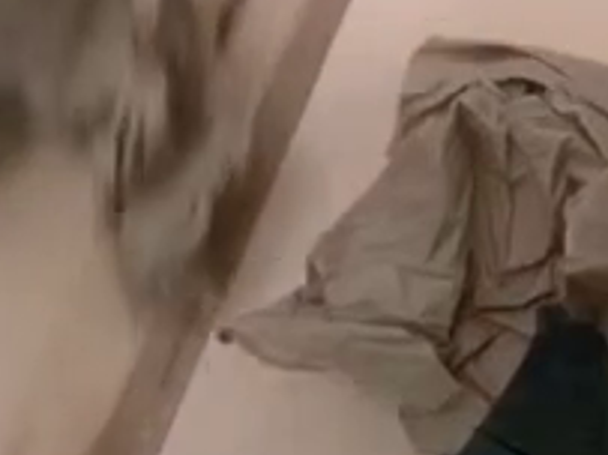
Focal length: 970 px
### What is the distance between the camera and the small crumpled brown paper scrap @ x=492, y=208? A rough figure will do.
Close to 12 centimetres.

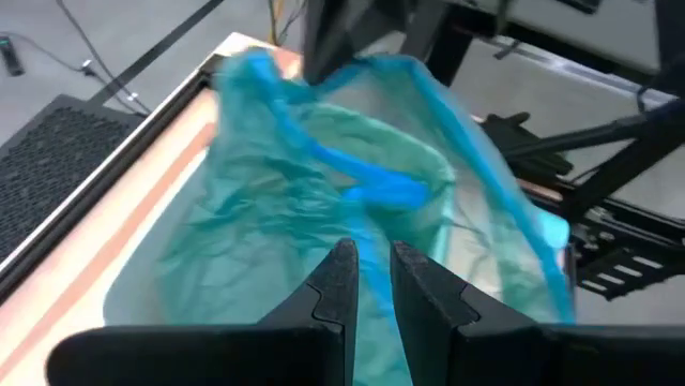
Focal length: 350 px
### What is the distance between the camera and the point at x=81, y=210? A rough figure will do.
Close to 50 centimetres.

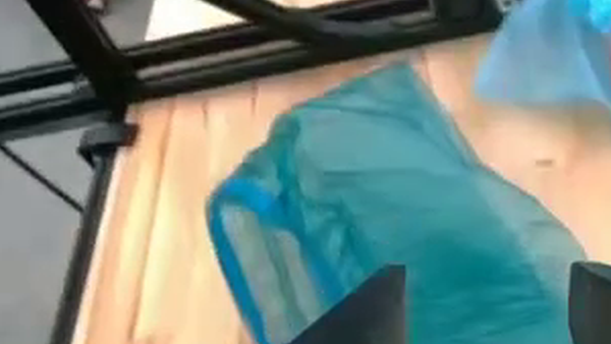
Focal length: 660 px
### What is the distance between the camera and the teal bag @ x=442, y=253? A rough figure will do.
Close to 42 centimetres.

